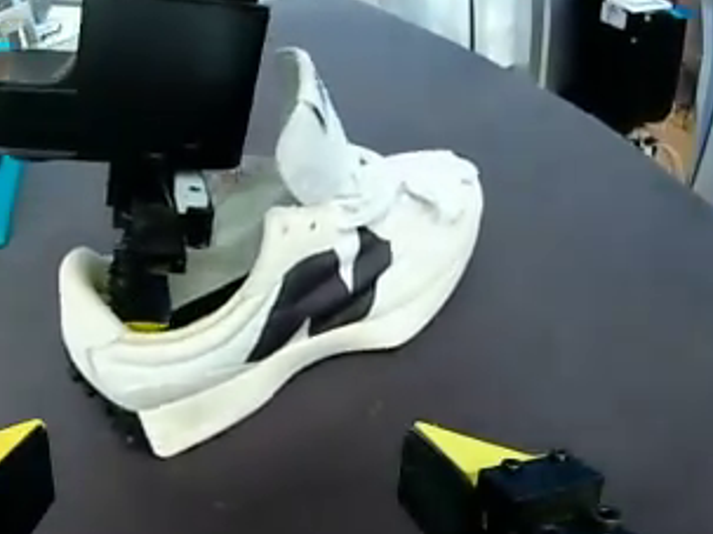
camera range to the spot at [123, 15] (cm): 13
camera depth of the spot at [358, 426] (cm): 27
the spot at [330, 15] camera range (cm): 83
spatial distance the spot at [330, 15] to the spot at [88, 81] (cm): 80
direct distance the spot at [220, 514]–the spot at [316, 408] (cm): 8
